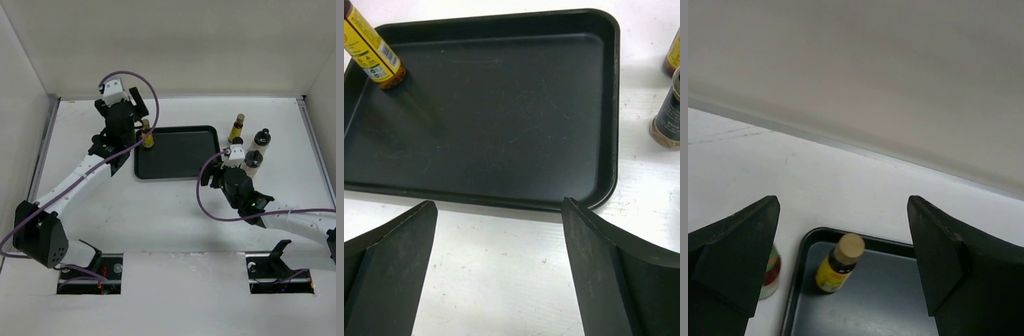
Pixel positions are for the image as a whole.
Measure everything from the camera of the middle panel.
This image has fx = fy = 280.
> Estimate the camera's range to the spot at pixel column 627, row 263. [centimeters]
~7.1 centimeters
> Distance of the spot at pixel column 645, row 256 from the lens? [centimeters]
~7.4 centimeters
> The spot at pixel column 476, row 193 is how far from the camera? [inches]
~11.3 inches
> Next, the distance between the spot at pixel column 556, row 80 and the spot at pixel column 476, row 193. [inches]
~6.1 inches
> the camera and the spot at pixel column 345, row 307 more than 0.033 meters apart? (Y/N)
Y
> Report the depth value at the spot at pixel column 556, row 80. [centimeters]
~32.1 centimeters
